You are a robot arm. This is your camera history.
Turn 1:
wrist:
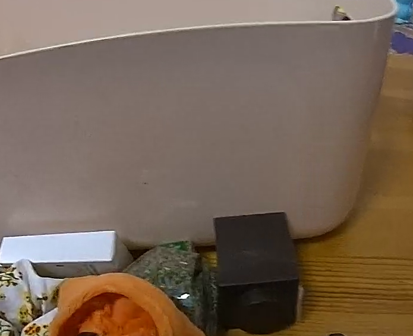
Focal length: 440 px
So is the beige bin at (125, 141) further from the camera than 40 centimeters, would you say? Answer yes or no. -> no
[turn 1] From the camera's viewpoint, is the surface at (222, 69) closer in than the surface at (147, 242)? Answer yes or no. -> yes
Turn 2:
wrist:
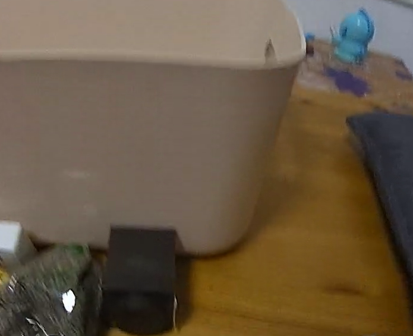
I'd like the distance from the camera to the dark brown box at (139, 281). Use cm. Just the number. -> 18.7
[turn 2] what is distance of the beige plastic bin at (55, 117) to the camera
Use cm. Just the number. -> 17.4
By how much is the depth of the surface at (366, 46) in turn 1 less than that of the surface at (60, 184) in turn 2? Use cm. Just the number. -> 4.6
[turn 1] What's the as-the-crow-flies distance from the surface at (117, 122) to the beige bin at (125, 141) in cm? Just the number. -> 0.9
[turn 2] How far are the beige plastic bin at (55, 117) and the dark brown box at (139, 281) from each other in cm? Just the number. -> 7.9
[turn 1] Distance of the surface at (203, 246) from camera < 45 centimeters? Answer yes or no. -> yes
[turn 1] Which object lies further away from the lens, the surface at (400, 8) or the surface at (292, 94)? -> surface at (400, 8)
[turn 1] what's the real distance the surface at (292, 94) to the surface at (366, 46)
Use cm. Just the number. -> 3.4
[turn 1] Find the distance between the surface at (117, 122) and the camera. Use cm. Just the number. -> 16.5
